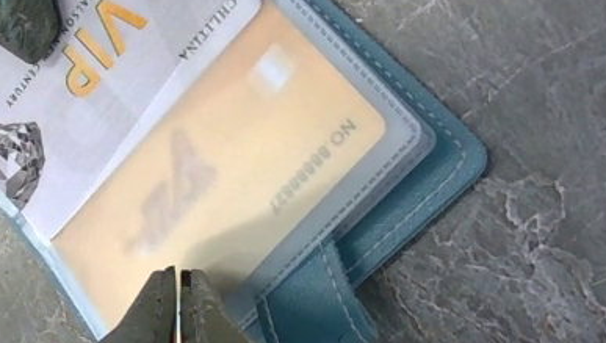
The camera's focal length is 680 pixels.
Input: How far apart, point to point, are pixel (556,310) and pixel (33,104) in centimeters?
Output: Close to 12.6 cm.
Input: Roughly how far is pixel (602,337) from pixel (409,111) in the actual scene in centimeters?
Output: Close to 5.5 cm.
Input: Is the gap between the camera and pixel (412,254) smaller than 5.9 cm? Yes or no?
Output: No.
Input: Please compute the straight-line distance between pixel (412,254) and pixel (209,97). Report lengths in centimeters.
Output: Roughly 5.5 cm.
Input: From the camera, how far is pixel (483,223) in centimeters?
Output: Close to 14.1 cm.
Input: Does pixel (33,104) fall at a range of less than 20 cm from the camera? Yes or no?
Output: Yes.
Input: Where along the depth axis is pixel (602,337), counting from the camera in centimeters?
Output: It's 13.5 cm away.
